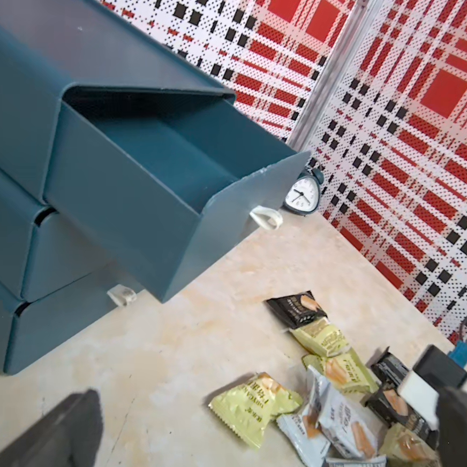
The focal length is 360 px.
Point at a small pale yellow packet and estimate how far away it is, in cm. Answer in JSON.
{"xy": [257, 400], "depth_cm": 33.2}
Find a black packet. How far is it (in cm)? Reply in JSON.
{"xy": [297, 309], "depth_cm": 48.3}
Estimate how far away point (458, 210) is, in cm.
70.1
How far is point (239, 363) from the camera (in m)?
0.391
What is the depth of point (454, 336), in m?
0.707
